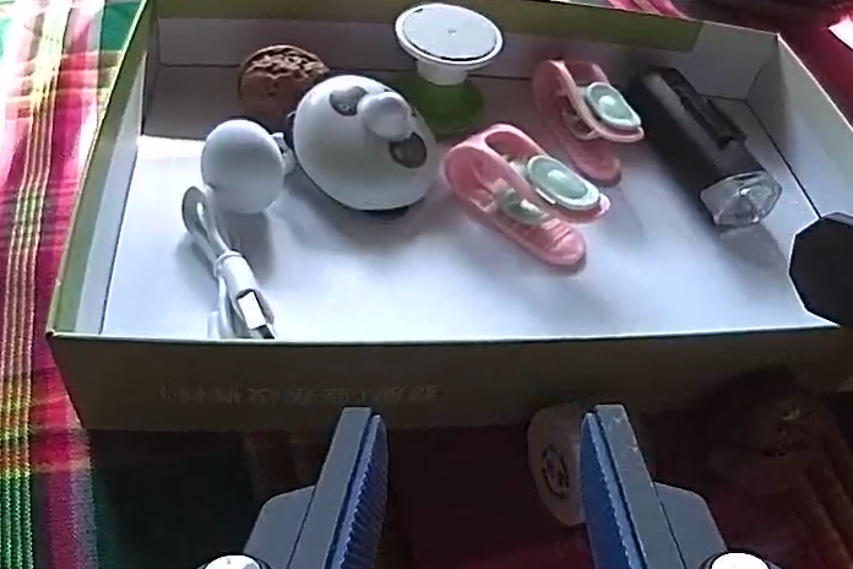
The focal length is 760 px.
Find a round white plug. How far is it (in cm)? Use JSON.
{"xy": [244, 164], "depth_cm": 19.3}
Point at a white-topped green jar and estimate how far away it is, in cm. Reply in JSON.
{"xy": [443, 54], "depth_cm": 22.5}
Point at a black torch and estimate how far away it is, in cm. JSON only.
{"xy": [710, 152], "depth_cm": 24.2}
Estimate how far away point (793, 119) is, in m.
0.276
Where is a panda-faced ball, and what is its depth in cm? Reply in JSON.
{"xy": [358, 144], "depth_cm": 21.0}
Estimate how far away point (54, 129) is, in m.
0.217
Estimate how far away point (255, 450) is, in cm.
16.1
